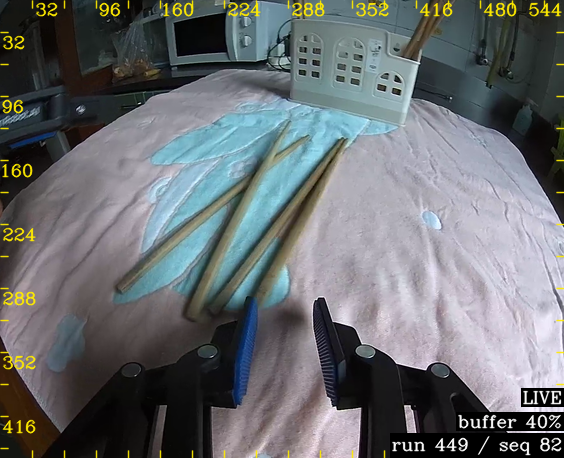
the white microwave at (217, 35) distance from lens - 69.8 centimetres.
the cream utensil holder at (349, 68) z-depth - 30.0 centimetres.
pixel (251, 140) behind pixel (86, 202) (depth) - 7.3 centimetres.
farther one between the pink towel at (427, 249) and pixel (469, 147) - Pixel (469, 147).
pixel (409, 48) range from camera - 24.2 centimetres.
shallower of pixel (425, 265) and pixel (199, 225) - Pixel (425, 265).
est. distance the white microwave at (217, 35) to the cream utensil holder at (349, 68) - 70.1 centimetres.
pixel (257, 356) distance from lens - 11.6 centimetres.
